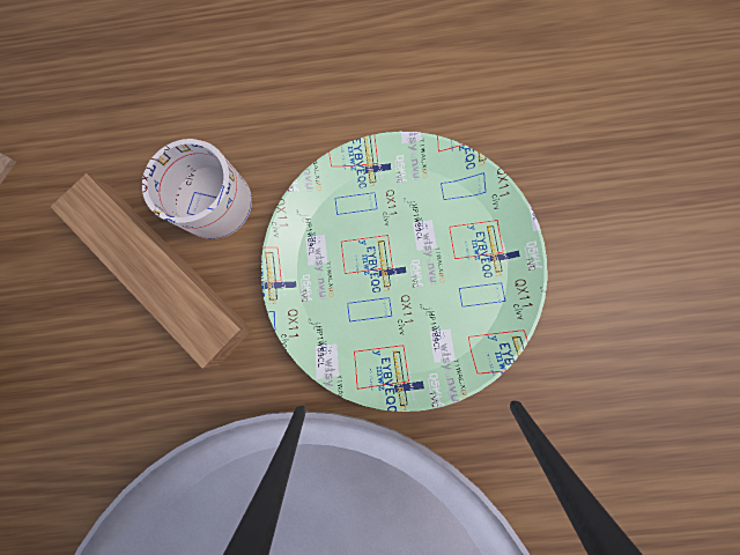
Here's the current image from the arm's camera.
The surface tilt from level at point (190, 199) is 0 degrees.
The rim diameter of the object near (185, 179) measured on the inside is 3.8 centimetres.
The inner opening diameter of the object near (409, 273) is 14.2 centimetres.
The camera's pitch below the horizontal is 80 degrees.
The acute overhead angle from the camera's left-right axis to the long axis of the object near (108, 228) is 43 degrees.
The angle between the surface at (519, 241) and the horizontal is 29 degrees.
